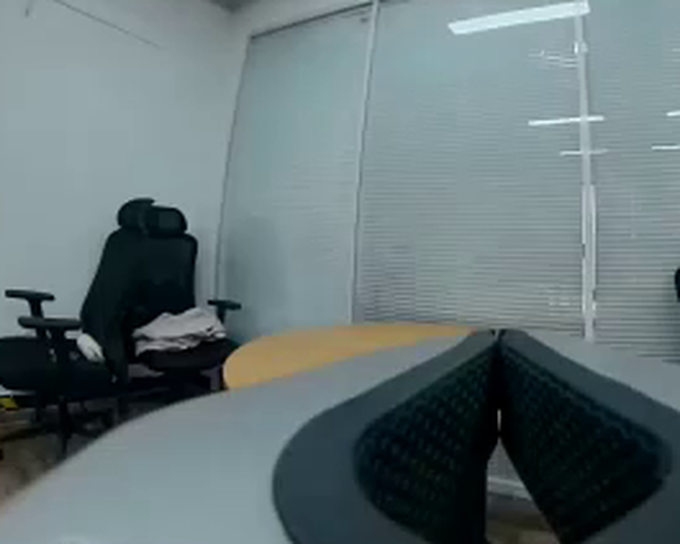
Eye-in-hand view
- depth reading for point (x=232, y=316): 262 cm
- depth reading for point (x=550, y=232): 133 cm
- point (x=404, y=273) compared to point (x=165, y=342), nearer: Point (x=404, y=273)
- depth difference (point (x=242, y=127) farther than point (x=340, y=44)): 54 cm
